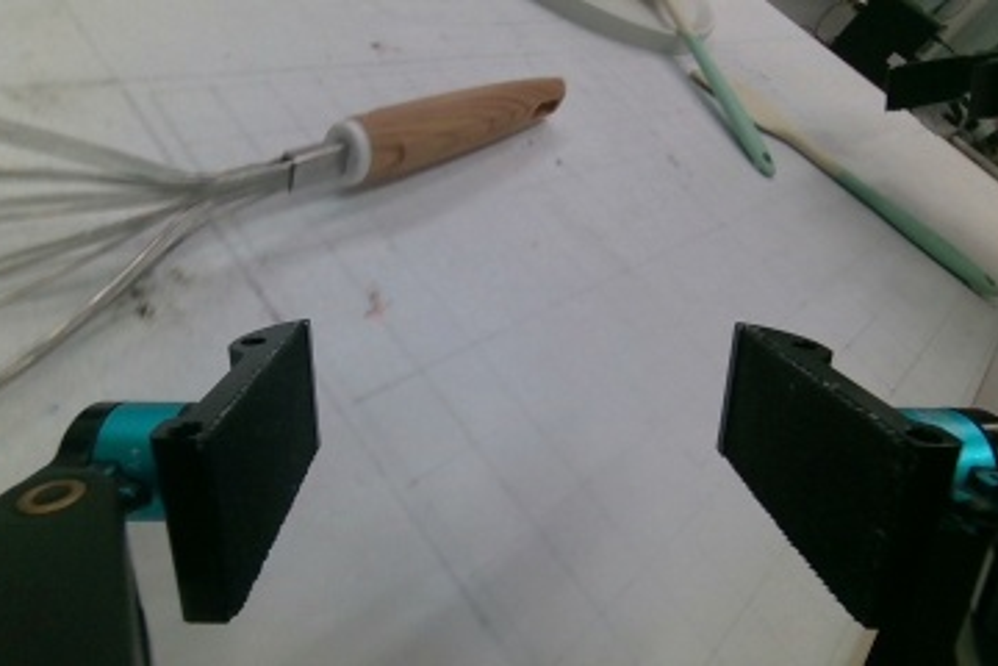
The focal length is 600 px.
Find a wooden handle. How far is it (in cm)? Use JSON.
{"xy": [425, 131], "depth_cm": 19.3}
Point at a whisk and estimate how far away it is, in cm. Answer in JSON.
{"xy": [92, 181], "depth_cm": 15.5}
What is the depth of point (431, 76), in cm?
25.1
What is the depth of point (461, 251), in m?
0.19
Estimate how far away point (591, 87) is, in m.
0.30
